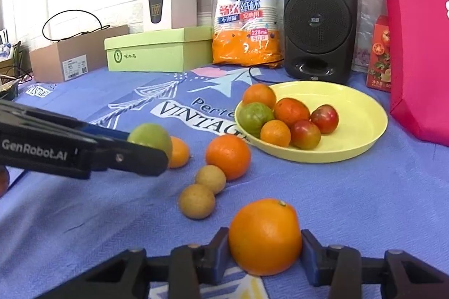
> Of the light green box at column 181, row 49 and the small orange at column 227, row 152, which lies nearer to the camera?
the small orange
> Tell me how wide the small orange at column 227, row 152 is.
39 mm
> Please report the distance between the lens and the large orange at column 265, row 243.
117 mm
